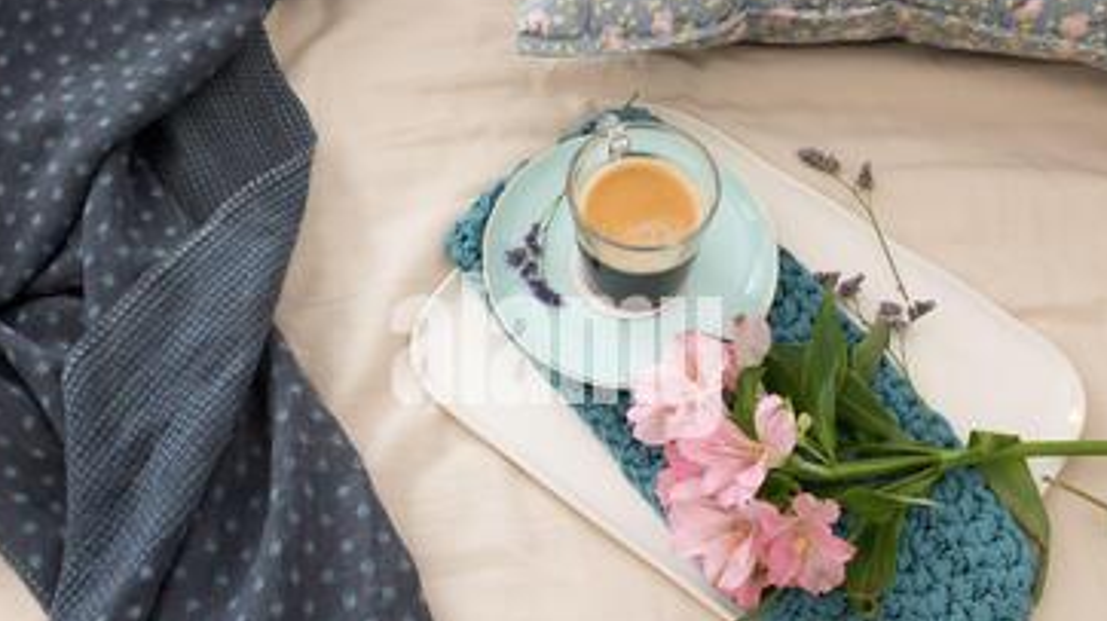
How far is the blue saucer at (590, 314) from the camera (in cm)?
79.8
